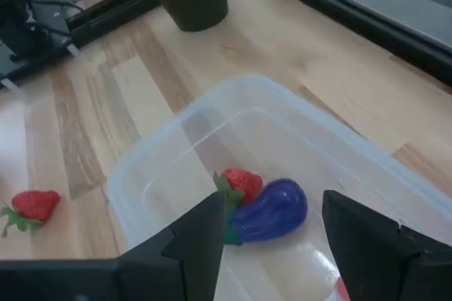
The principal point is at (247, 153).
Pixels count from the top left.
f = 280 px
Estimate the camera-relative 3D coordinates of the purple eggplant. Units: cm. Axes: x right, y up, z backward. Answer: 1.1, -4.3, -17.7
